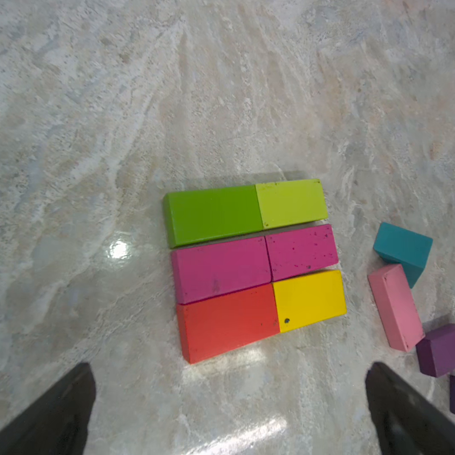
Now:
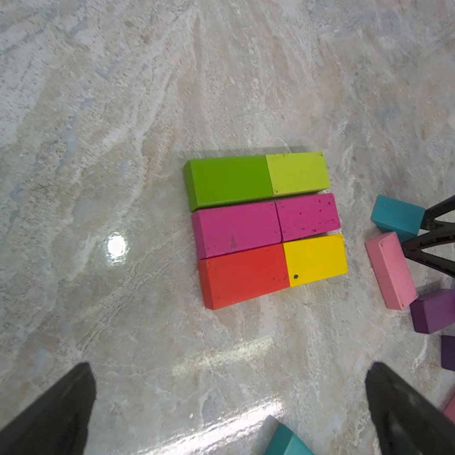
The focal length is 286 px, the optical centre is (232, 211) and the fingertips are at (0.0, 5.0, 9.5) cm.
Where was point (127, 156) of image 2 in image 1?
[98, 189]
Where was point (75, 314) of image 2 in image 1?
[30, 373]
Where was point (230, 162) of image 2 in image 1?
[215, 193]
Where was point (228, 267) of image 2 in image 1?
[209, 312]
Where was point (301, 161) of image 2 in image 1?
[295, 190]
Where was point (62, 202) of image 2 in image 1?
[20, 243]
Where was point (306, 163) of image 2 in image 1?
[301, 192]
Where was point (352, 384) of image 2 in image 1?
[350, 436]
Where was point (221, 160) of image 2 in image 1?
[204, 192]
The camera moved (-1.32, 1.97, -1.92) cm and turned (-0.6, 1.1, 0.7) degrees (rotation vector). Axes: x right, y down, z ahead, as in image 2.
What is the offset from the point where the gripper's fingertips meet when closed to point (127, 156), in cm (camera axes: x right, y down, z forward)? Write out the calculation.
In image 1: (98, 189)
Lens distortion: small
Corrected for the turn = (98, 189) rotated by (0.6, -1.1, -0.7) degrees = (91, 187)
Disparity in x = 91 - 127 = -36 px
Pixels from centre = 91 - 232 = -141 px
Depth = (focal length × move right - pixels from centre × move ahead) / disparity = (286 × (-1.32) - (-141) × (-1.92)) / (-36) = (-377.52 - 270.72) / (-36) = -648.24 / (-36) = 18.0 cm
Right of the camera ≈ -6.6 cm
Down from the camera ≈ -3.2 cm
From the fingertips = (right, down, depth) - fingertips = (-6.6, -3.2, 18.0) - (0.0, 5.0, 9.5) = (-6.6, -8.2, 8.5) cm
Between the fingers? no
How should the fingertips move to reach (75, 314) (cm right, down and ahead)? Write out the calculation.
In image 1: (30, 373)
Lens distortion: small
Corrected for the turn = (30, 373) rotated by (0.6, -1.1, -0.7) degrees = (25, 374)
Disparity in y = 374 - 314 = 60 px
Pixels from centre = 374 - 211 = 163 px
Depth = (focal length × move down - pixels from centre × move ahead) / disparity = (286 × 1.97 - 163 × (-1.92)) / 60 = (563.42 - (-312.96)) / 60 = 876.38 / 60 = 14.6 cm
Right of the camera ≈ -8.0 cm
Down from the camera ≈ 4.9 cm
From the fingertips = (right, down, depth) - fingertips = (-8.0, 4.9, 14.6) - (0.0, 5.0, 9.5) = (-8.0, -0.1, 5.1) cm
Between the fingers? no
